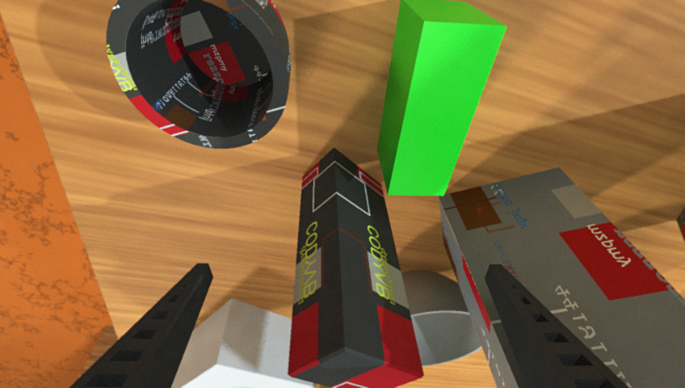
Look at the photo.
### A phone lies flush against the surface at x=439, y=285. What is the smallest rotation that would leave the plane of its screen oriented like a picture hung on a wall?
Around 21 deg

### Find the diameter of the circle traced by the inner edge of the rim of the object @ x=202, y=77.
Around 3.9 centimeters

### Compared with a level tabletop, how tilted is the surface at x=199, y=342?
Around 90 deg

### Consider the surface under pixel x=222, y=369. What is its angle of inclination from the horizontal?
Around 2 deg

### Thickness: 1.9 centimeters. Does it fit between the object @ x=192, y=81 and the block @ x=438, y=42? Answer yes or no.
Yes

